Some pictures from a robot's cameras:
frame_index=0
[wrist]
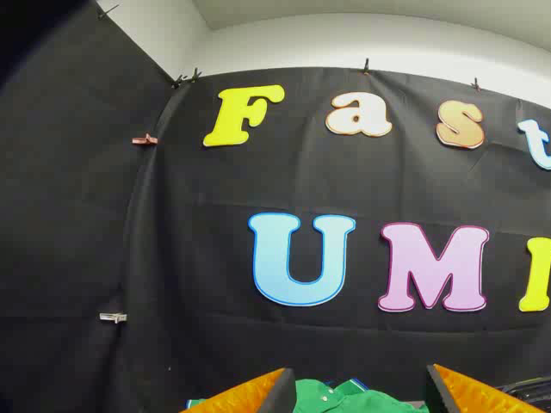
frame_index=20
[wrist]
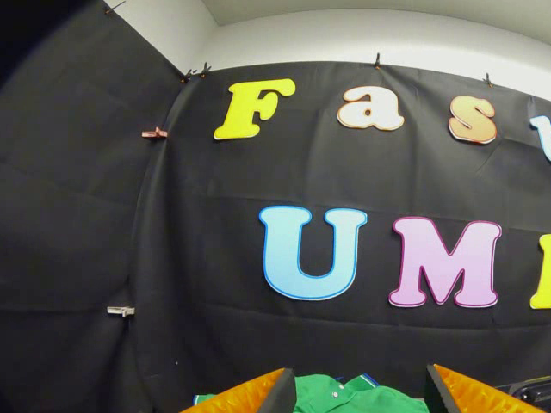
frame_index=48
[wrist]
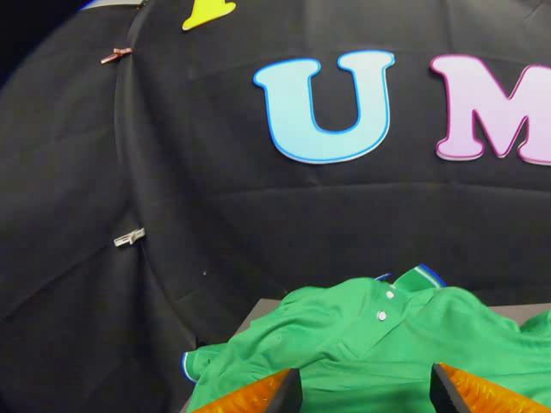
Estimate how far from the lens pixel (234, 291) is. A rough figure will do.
899 mm
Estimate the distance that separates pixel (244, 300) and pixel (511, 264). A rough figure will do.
861 mm
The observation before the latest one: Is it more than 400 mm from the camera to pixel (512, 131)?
yes
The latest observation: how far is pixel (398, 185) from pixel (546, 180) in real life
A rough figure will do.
413 mm
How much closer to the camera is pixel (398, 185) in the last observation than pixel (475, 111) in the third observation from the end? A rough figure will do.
261 mm
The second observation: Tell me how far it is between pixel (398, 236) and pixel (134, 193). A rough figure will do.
955 mm
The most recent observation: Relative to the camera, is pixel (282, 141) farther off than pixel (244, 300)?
no
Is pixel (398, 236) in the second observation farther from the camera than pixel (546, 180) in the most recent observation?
yes
